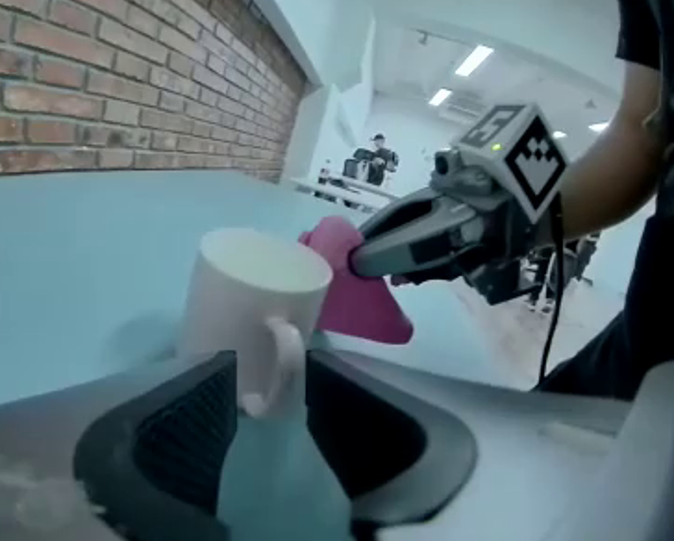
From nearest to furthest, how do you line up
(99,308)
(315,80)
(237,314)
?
(237,314) < (99,308) < (315,80)

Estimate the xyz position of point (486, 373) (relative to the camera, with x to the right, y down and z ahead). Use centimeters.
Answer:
(17.0, 11.9, 31.8)

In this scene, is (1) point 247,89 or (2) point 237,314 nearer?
(2) point 237,314

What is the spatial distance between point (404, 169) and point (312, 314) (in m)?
5.237

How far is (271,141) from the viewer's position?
57.63 inches

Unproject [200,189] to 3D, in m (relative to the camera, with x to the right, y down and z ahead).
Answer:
(-0.337, -0.197, 0.622)

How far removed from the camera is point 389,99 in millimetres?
4552

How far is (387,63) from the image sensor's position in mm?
3794

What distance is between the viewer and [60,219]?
245 mm

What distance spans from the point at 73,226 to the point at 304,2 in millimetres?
1266

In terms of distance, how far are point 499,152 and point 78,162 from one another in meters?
0.705

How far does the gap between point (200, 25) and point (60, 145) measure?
1.822 ft

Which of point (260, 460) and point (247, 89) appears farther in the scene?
point (247, 89)

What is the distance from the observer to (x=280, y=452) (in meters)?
0.158

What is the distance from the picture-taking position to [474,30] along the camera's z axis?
4.770 feet

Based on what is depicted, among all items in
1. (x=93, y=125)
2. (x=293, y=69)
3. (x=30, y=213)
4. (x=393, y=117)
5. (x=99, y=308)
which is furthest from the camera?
(x=393, y=117)

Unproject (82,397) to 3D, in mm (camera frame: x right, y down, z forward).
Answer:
(-67, 41, 57)

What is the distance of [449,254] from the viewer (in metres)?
0.217

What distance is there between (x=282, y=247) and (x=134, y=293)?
0.159 metres

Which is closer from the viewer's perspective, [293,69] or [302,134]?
[293,69]

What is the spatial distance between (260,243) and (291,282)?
0.036 m

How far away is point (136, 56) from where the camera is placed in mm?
409

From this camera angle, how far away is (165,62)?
1.644 ft
